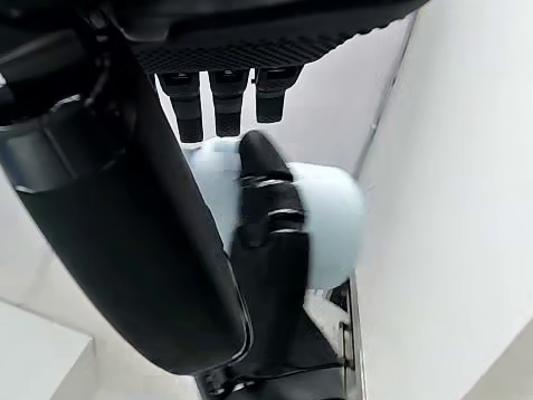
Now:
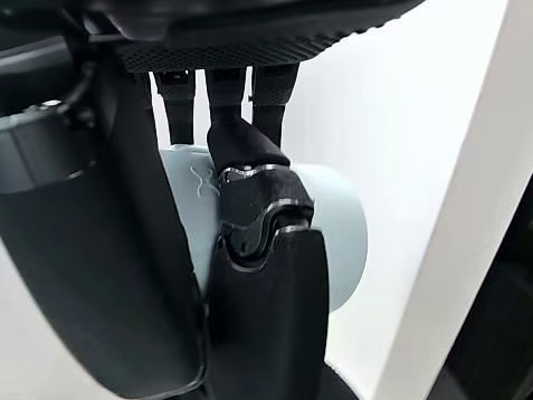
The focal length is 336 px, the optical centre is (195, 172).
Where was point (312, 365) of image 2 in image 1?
on the gripper
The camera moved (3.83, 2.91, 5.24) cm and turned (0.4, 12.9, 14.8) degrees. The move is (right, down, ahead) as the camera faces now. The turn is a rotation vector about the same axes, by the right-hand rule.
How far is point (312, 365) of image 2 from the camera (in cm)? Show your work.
Match in image 1: it moves with the camera, so can't triangulate
Estimated depth ~ 8.6 cm
